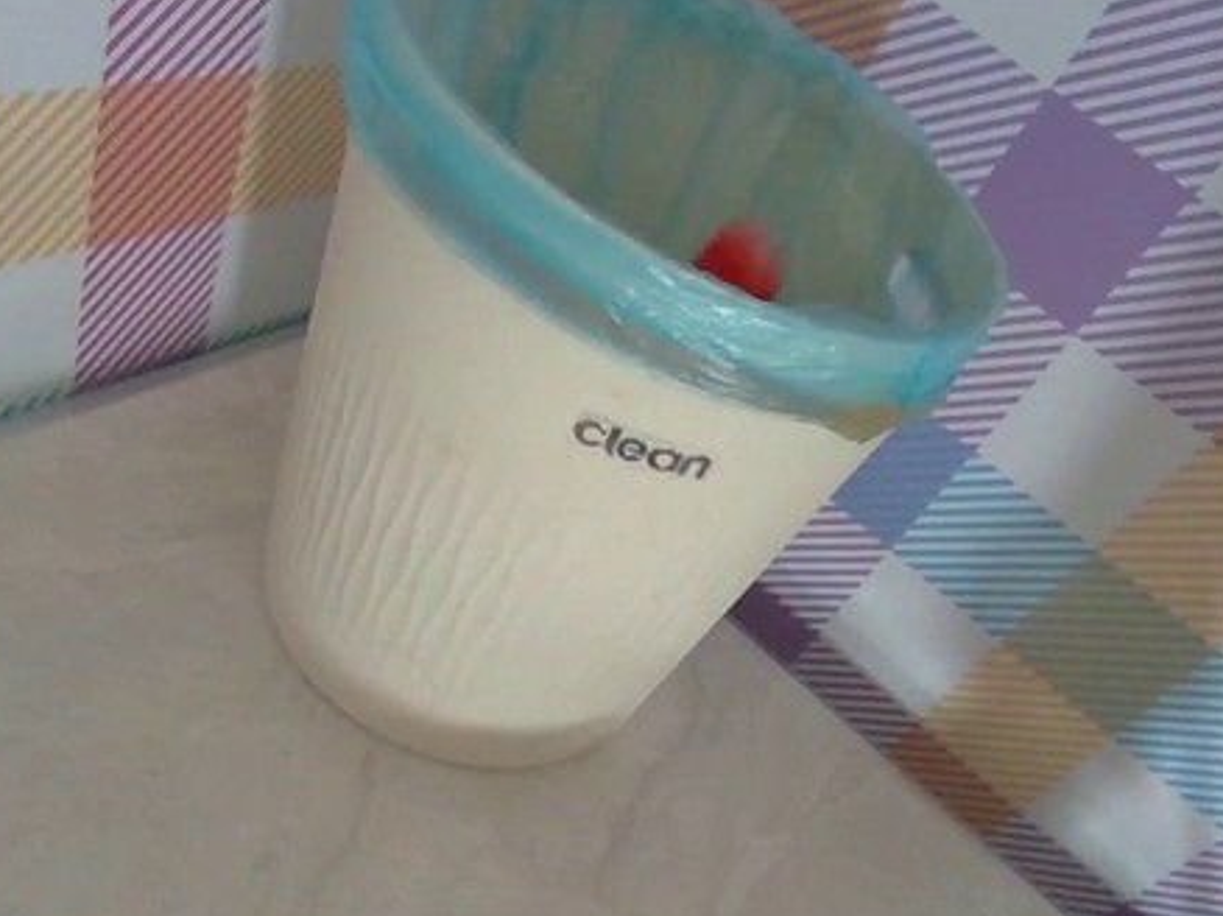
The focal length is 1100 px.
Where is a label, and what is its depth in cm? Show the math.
Position in the image: (596, 434)
Opposite edges: (573, 426), (707, 473)
Size in pixels = √((707 - 573)² + (473 - 426)²) = 142 px
Real size ≈ 5.0 cm
Distance from the camera = focal length × real size / size in pixels = 1100 × 5.0 / 142 = 38.7 cm
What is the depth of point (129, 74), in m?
0.49
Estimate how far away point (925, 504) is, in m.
0.67
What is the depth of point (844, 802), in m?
0.64
